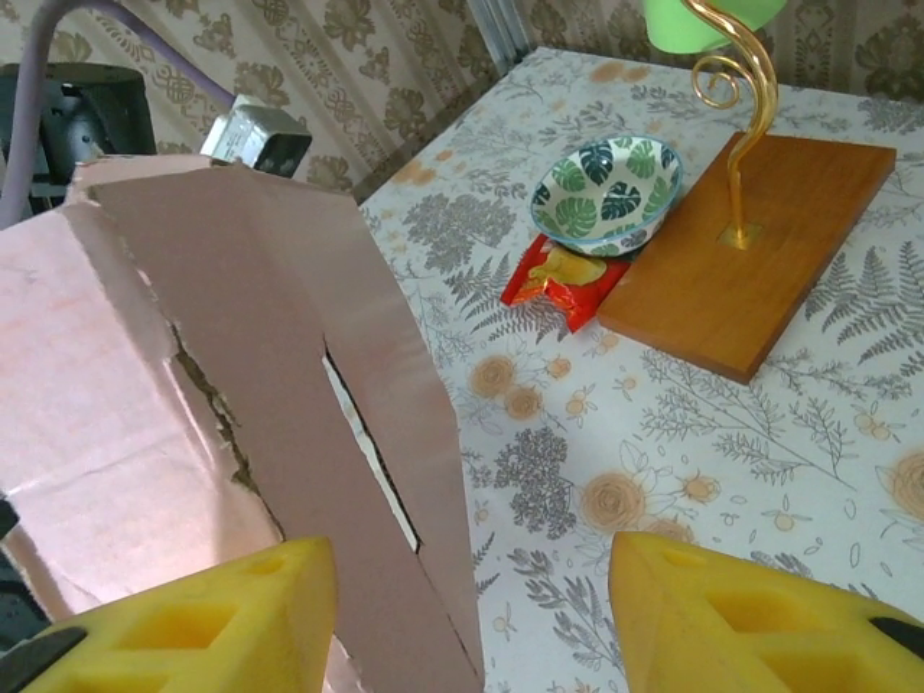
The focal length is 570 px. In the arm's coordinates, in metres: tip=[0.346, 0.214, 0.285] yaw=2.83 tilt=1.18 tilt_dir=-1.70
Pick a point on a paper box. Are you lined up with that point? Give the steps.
Paper box: at (184, 306)
Where the gripper would land, going straight down: below the picture
Error right in the picture ~ -0.038 m
Error up in the picture ~ 0.038 m
Picture right, in the arm's axes = (cos(yaw), sin(yaw)) = (cos(2.83), sin(2.83)) = (-0.952, 0.307)
Picture up, in the arm's axes = (-sin(yaw), cos(yaw)) = (-0.307, -0.952)
Move = error right * picture right + error up * picture up = -0.038 * (-0.952, 0.307) + 0.038 * (-0.307, -0.952) = (0.025, -0.048) m
Goal = tip + move = (0.346, 0.214) + (0.025, -0.048) = (0.371, 0.166) m
Distance to move = sqrt(0.025**2 + (-0.048)**2) = 0.054 m
Lined up (within 0.02 m)? 0.054 >= 0.02, so no
